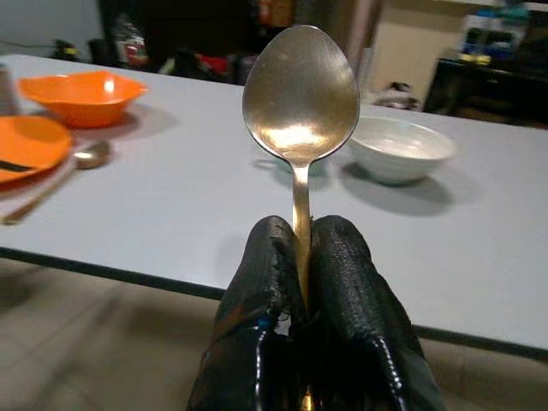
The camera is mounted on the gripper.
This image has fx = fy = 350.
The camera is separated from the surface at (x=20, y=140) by 48.3cm.
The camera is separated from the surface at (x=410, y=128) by 53.0cm.
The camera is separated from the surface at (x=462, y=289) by 32.6cm.
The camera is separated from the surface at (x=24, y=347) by 94.9cm.
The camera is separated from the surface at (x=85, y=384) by 87.5cm.
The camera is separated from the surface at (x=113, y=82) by 62.6cm.
